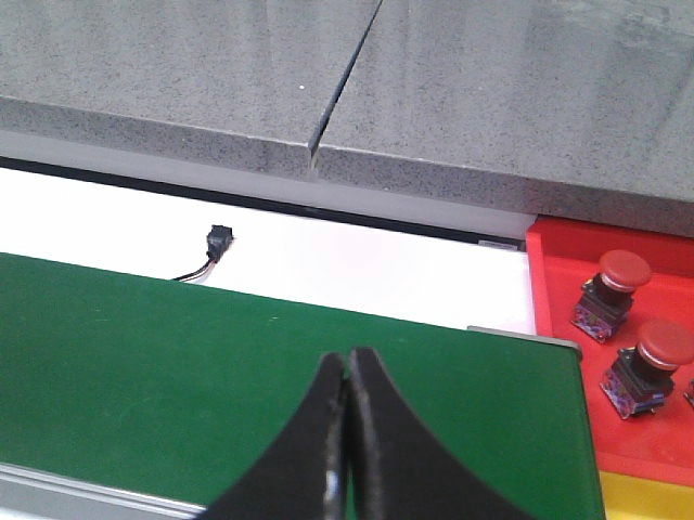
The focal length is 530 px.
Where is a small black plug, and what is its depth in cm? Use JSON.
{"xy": [220, 237], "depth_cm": 51.4}
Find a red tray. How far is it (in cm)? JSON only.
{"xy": [646, 446], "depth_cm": 38.8}
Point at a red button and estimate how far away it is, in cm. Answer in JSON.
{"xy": [625, 268], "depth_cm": 41.5}
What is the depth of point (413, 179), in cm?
49.5
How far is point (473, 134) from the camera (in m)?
0.518
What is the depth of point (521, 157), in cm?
49.4
